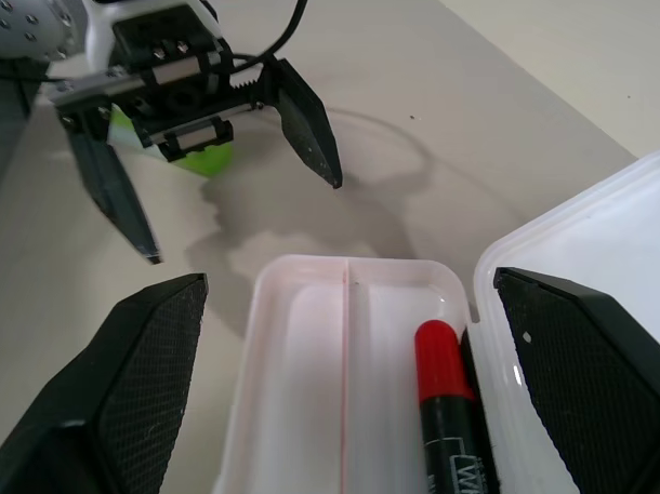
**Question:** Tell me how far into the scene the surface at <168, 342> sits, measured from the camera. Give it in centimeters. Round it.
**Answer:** 8 cm

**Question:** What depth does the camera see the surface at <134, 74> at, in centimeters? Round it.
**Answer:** 17 cm

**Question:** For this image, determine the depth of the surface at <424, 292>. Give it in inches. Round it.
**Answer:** 8 in

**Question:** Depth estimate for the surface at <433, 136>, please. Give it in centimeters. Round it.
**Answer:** 28 cm

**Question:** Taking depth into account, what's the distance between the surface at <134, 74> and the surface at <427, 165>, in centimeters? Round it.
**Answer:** 16 cm

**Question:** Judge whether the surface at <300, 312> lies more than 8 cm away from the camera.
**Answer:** Yep

